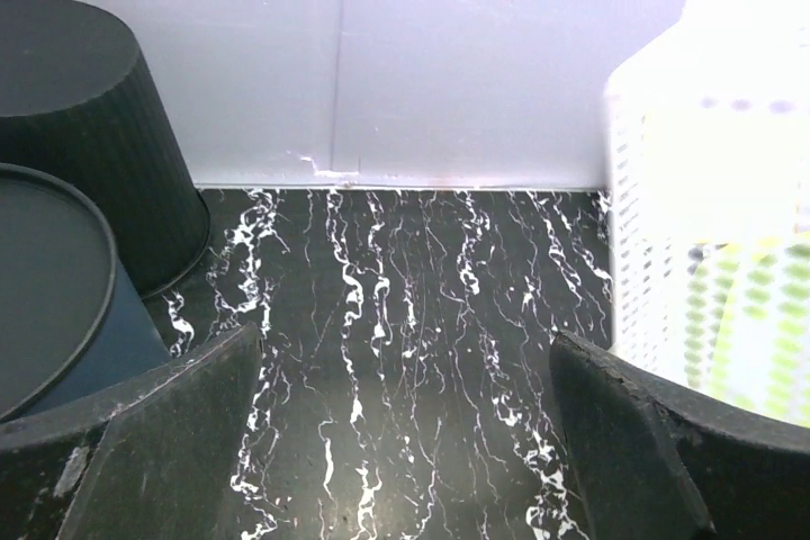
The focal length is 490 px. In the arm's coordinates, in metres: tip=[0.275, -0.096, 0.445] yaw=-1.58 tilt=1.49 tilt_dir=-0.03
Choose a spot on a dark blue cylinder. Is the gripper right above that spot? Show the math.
Dark blue cylinder: pixel (10, 293)
Where the gripper would land: (333, 530)
Offset right in the image ≈ -0.242 m
Offset up in the image ≈ 0.108 m
Image right, in the arm's axes = (cos(yaw), sin(yaw)) = (cos(-1.58), sin(-1.58)) = (-0.009, -1.000)
Image up, in the arm's axes = (-sin(yaw), cos(yaw)) = (1.000, -0.009)
Move = offset right × image right + offset up × image up = -0.242 × (-0.009, -1.000) + 0.108 × (1.000, -0.009) = (0.110, 0.241) m
Target = tip + move = (0.275, -0.096) + (0.110, 0.241) = (0.385, 0.145) m
Distance to move = √(0.110² + 0.241²) = 0.265 m
Lined up (within 0.02 m)? 0.265 ≥ 0.02, so no
